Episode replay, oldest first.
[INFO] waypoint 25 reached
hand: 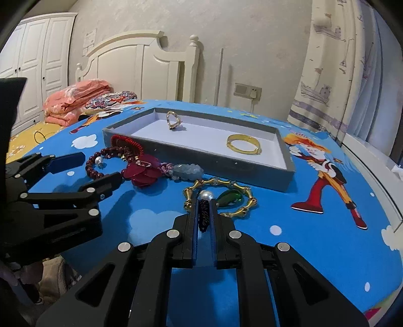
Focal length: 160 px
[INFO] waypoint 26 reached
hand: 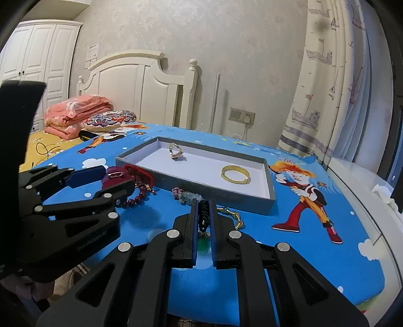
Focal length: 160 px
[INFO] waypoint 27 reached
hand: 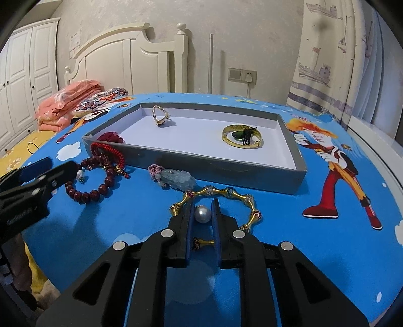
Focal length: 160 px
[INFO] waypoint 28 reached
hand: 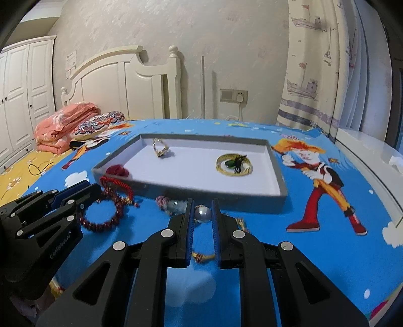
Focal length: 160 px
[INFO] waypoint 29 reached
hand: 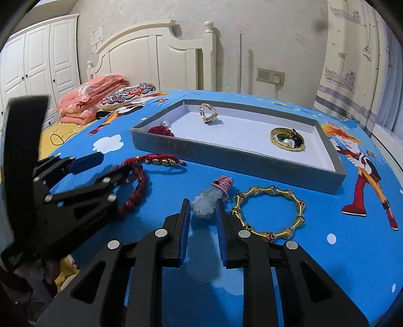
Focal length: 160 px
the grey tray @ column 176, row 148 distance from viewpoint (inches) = 7.5
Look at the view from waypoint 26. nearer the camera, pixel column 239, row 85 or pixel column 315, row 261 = pixel column 315, row 261
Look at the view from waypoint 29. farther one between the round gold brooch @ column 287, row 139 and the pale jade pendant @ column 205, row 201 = round gold brooch
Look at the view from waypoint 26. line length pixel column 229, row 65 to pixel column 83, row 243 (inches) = 44.5
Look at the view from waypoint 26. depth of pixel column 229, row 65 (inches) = 34.9
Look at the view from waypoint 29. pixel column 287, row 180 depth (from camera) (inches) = 6.1
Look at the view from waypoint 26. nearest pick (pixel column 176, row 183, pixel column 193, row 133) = pixel column 176, row 183
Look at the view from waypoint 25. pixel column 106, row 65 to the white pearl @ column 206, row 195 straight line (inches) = 62.5
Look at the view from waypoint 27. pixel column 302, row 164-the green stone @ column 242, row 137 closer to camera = pixel column 302, row 164
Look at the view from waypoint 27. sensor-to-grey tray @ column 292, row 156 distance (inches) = 6.6
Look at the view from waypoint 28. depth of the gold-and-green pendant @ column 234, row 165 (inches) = 10.3
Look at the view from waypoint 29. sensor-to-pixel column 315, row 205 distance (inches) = 5.2
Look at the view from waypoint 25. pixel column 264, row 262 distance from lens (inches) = 2.2
